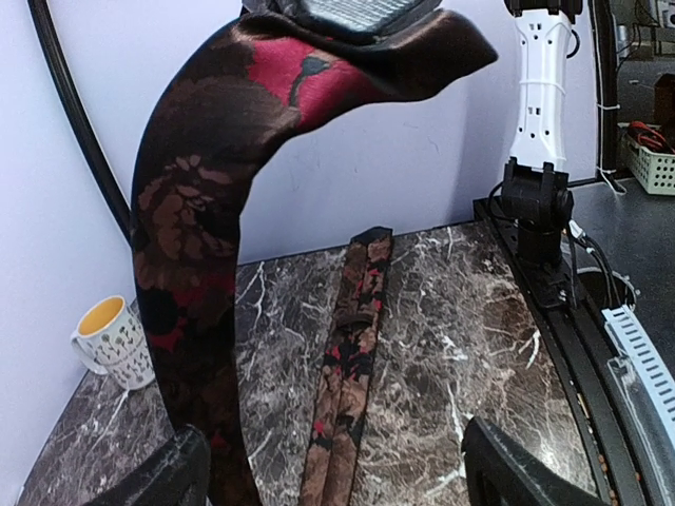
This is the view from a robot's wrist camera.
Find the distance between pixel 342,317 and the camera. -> about 47.0 cm
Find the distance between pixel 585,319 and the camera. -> about 34.7 cm
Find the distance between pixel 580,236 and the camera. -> about 43.3 cm
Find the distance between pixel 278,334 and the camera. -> about 49.1 cm
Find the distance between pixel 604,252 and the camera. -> about 41.6 cm
